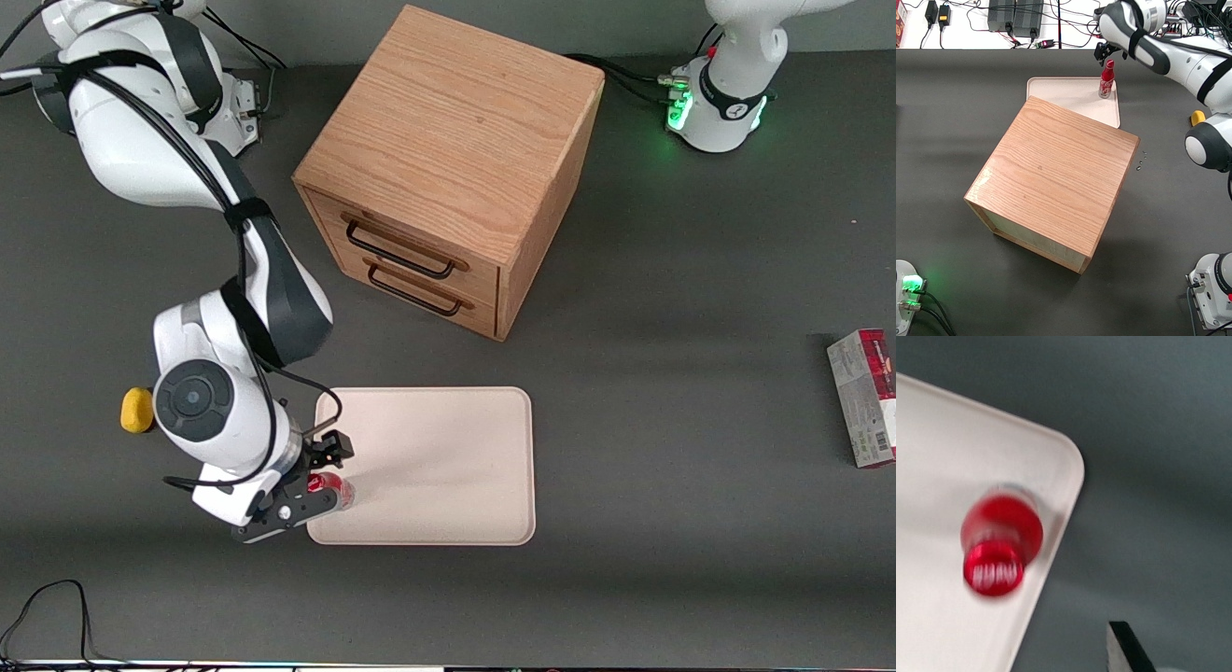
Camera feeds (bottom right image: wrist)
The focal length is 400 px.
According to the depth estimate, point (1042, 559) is 35.5 cm from the camera.
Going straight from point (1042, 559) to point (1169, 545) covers 11.6 cm.
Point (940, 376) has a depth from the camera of 32.6 cm.
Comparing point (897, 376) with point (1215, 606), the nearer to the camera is point (897, 376).
